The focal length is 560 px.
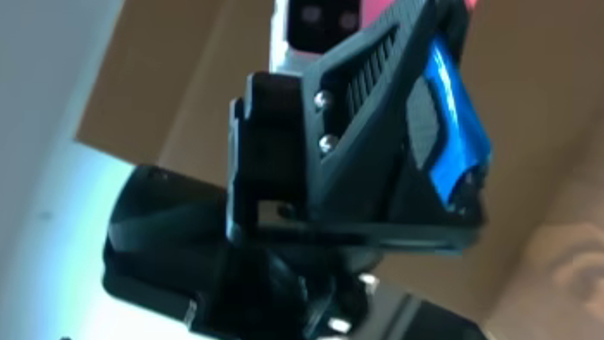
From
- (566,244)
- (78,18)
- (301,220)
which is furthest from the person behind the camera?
(78,18)

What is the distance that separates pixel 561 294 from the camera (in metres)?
0.760

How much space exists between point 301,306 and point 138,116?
0.715 m

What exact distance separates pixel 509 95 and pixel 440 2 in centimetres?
76.2

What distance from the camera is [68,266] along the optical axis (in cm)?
233.6

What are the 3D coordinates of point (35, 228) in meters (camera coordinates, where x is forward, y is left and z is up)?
(2.294, 1.048, -0.233)

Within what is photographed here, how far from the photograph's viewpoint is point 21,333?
2.426m

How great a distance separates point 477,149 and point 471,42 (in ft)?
2.495

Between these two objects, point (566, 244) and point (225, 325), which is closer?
point (225, 325)

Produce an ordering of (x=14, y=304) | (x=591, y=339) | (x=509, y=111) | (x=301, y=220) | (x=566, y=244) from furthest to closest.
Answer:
(x=14, y=304)
(x=509, y=111)
(x=566, y=244)
(x=591, y=339)
(x=301, y=220)

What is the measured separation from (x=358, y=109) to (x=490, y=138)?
73.4cm

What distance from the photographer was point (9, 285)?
2364 mm

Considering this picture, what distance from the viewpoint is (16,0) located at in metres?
2.055

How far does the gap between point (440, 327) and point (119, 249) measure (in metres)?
2.432

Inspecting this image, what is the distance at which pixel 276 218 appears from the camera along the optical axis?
0.209 meters

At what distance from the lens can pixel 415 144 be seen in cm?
16.2

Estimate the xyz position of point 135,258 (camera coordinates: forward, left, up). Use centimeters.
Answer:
(26.6, 7.6, -4.1)

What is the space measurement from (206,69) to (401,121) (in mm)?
771

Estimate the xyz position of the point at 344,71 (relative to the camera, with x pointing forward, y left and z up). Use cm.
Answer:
(20.0, -1.6, 3.5)

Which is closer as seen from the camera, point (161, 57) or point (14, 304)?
point (161, 57)

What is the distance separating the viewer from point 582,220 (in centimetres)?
78.1

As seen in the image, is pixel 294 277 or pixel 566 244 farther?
pixel 566 244

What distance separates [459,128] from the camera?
143 mm
